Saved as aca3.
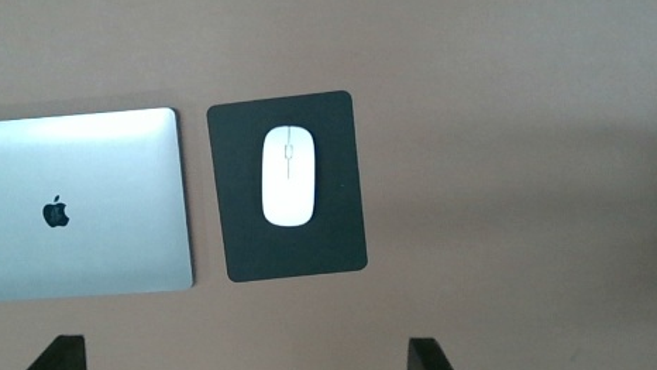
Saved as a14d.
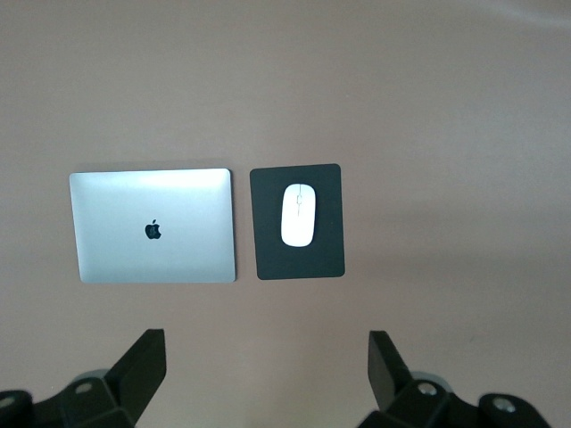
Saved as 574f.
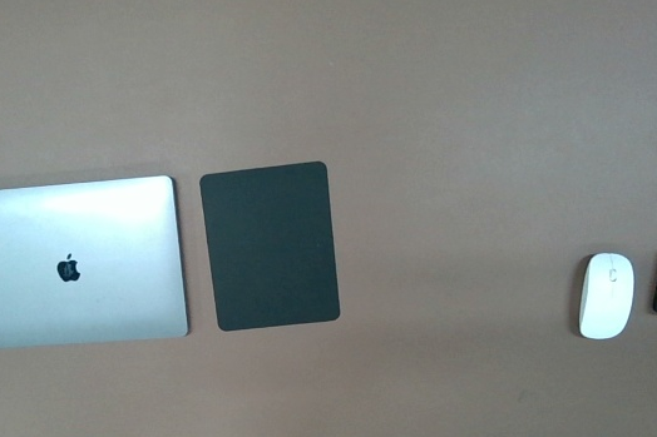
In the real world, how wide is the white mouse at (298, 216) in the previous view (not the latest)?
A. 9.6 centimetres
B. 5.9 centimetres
B
